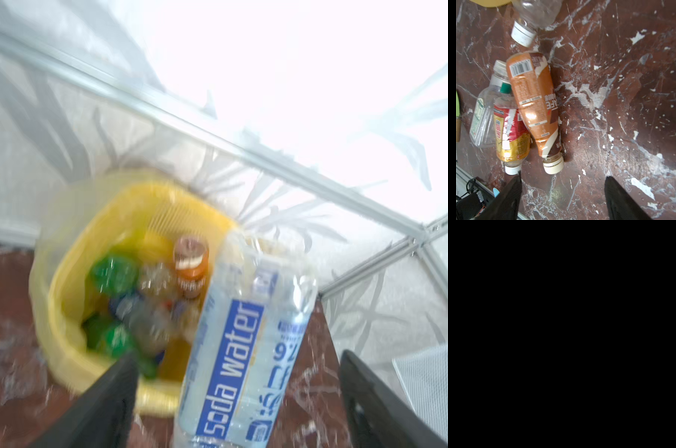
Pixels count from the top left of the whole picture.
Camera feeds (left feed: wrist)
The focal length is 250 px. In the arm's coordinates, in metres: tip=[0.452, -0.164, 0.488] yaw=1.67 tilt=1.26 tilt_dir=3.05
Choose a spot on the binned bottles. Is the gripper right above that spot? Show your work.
Binned bottles: at (191, 263)
Going straight down, the gripper lands at: (78, 447)
Gap right in the picture ~ 0.062 m
Gap up in the picture ~ 0.206 m
Picture right, in the arm's axes = (cos(yaw), sin(yaw)) = (cos(1.67), sin(1.67)) = (-0.099, 0.995)
Picture up, in the arm's axes = (-sin(yaw), cos(yaw)) = (-0.995, -0.099)
Move = gap right * picture right + gap up * picture up = 0.062 * (-0.099, 0.995) + 0.206 * (-0.995, -0.099) = (-0.211, 0.041) m
Target = tip + move = (0.452, -0.164) + (-0.211, 0.041) = (0.241, -0.123) m
Distance to move = sqrt((-0.211)**2 + 0.041**2) = 0.215 m
Lined up (within 0.02 m)? 0.215 >= 0.02, so no
